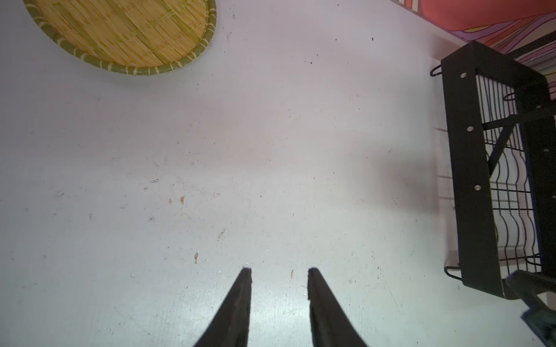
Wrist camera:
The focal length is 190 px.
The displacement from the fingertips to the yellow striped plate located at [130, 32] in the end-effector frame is 16.7 cm left, 11.9 cm up and 19.8 cm forward.
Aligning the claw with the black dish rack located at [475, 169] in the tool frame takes 32.2 cm right and 5.4 cm down.
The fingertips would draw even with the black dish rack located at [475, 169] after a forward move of 22.3 cm.
